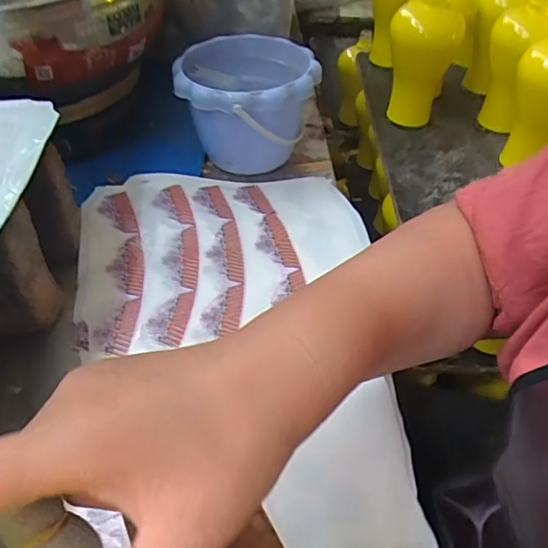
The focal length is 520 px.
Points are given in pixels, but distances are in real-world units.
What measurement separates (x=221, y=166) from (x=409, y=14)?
1.327 ft

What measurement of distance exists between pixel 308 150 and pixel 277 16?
0.738ft

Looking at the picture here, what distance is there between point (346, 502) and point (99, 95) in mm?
468

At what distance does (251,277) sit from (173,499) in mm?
327

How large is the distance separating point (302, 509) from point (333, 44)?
6.121ft

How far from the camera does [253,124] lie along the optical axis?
1.719 ft

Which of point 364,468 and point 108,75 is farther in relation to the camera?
point 108,75

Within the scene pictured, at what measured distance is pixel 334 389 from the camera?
0.691 feet

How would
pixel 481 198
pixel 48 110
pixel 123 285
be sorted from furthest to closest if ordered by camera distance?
pixel 123 285 → pixel 48 110 → pixel 481 198

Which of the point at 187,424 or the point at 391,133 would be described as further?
the point at 391,133

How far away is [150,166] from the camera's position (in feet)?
2.00

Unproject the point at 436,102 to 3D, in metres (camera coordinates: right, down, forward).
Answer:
(0.276, -0.291, 0.877)

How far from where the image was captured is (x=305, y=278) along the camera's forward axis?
491 millimetres

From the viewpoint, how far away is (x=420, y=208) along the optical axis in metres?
0.69

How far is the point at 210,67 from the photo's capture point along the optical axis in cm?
60.9

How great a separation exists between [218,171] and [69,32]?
20.9 centimetres

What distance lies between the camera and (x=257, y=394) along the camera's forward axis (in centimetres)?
19.5

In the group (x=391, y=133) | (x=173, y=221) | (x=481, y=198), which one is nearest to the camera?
(x=481, y=198)

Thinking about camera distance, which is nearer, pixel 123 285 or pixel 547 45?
pixel 123 285

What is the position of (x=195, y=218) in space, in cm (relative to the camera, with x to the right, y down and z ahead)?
(-8.1, -5.8, 53.5)

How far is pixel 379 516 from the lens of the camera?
0.33 meters

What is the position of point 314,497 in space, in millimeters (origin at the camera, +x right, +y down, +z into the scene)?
(26, 145, 335)

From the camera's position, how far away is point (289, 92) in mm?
521
